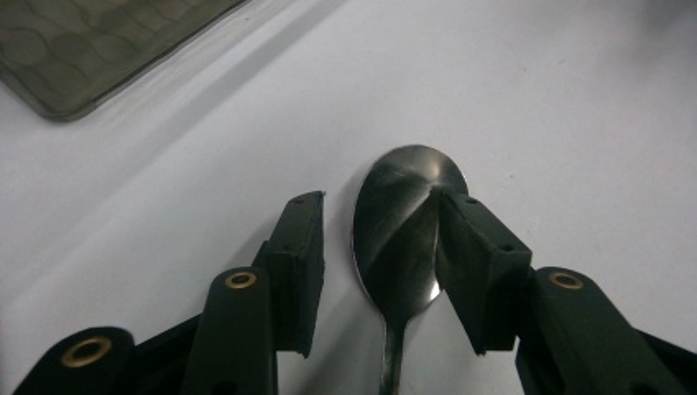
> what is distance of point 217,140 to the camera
4.9 in
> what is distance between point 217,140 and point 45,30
3.2 in
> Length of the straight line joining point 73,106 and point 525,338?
5.9 in
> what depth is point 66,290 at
3.9 in
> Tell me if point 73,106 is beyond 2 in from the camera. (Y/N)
Y
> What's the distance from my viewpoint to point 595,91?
6.1 in
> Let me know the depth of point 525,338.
2.7 in
